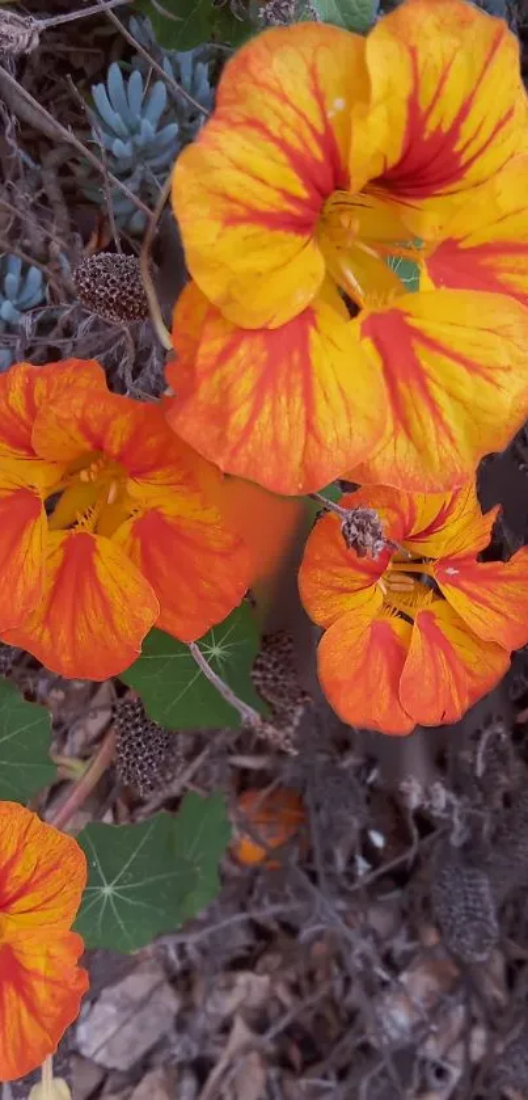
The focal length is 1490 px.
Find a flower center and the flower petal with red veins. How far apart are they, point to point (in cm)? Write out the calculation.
Flower center: at (360, 247), depth ≈ 19.0 cm
Flower petal with red veins: at (270, 169), depth ≈ 16.9 cm
Offset across the image ≈ 1.2 cm
Depth offset = 19.0 − 16.9 = 2.1 cm
Distance = √(offset across the image² + depth offset²) = √(1.2² + 2.1²) = 2.4 cm
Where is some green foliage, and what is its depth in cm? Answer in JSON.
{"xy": [151, 873], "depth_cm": 27.9}
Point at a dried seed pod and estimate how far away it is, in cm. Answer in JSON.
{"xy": [279, 691], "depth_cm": 26.7}
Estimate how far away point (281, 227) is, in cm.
17.3
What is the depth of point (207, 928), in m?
0.322
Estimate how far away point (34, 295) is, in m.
0.250
